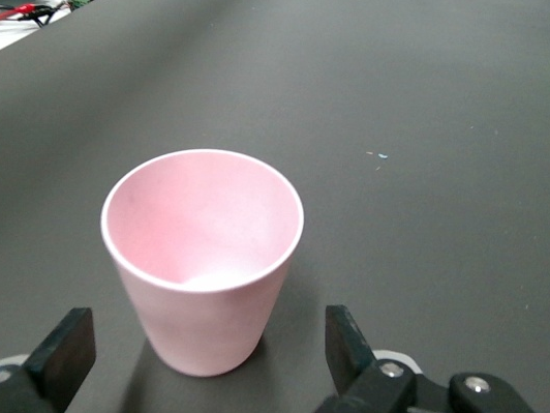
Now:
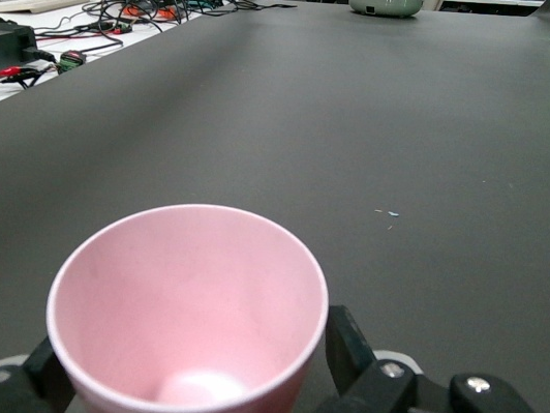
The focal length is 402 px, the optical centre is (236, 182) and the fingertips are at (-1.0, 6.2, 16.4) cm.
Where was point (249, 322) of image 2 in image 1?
[249, 242]
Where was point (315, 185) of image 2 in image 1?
[315, 128]
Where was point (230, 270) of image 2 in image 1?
[235, 202]
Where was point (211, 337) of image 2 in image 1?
[220, 253]
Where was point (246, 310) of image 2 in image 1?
[247, 232]
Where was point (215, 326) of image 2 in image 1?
[223, 245]
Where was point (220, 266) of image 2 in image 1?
[228, 199]
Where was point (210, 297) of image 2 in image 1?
[219, 222]
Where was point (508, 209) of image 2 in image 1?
[488, 154]
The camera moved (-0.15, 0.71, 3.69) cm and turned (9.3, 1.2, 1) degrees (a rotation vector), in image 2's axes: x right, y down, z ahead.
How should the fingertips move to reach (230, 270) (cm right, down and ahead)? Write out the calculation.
Same point in image 1: (235, 202)
Lens distortion: small
Without the rotation = (235, 202) rotated by (-9.3, -1.2, -1) degrees = (227, 269)
Disparity in x = 227 - 230 = -3 px, too small to triangulate
Depth ≈ 14.7 cm
Right of the camera = (x - centre x) * depth / focal length = (230 - 236) * 14.7 / 402 = -0.2 cm
Down from the camera = (y - centre y) * depth / focal length = (270 - 182) * 14.7 / 402 = 3.2 cm
From the fingertips = (right, down, depth) - fingertips = (-0.2, 3.2, 14.7) - (-1.0, 6.2, 16.4) = (0.8, -3.0, -1.7) cm
Between the fingers? no
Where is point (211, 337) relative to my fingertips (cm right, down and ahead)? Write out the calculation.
Same point in image 1: (220, 253)
Lens distortion: small
Without the rotation = (220, 253) rotated by (-9.3, -1.2, -1) degrees = (213, 323)
Disparity in y = 323 - 337 = -14 px
Pixels from centre = 323 - 182 = 141 px
Depth = (focal length * move down - pixels from centre * move ahead) / disparity = (402 * 0.71 - 141 * 3.69) / (-14) = (285.42 - 520.29) / (-14) = -234.87 / (-14) = 16.8 cm
Right of the camera = (x - centre x) * depth / focal length = (211 - 236) * 16.8 / 402 = -1.0 cm
Down from the camera = (y - centre y) * depth / focal length = (337 - 182) * 16.8 / 402 = 6.5 cm
From the fingertips = (right, down, depth) - fingertips = (-1.0, 6.5, 16.8) - (-1.0, 6.2, 16.4) = (0.0, 0.3, 0.4) cm
Between the fingers? yes
